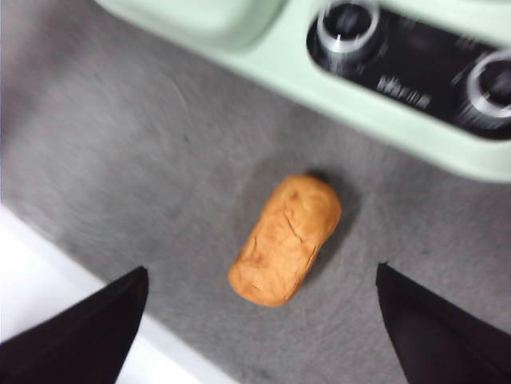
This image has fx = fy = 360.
depth reading for the potato at pixel [285, 241] - 22.3 cm
lateral correction for the potato at pixel [285, 241] - right
